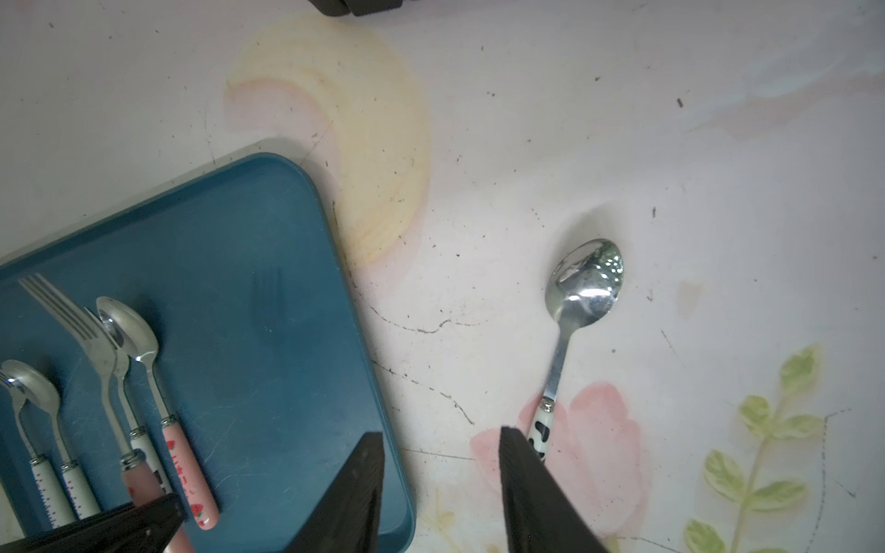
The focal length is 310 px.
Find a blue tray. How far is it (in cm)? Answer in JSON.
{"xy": [219, 260], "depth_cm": 21.7}
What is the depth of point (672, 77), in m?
0.161
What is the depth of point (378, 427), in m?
0.212
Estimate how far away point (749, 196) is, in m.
0.161
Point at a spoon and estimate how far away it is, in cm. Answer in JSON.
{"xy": [133, 337], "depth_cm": 22.9}
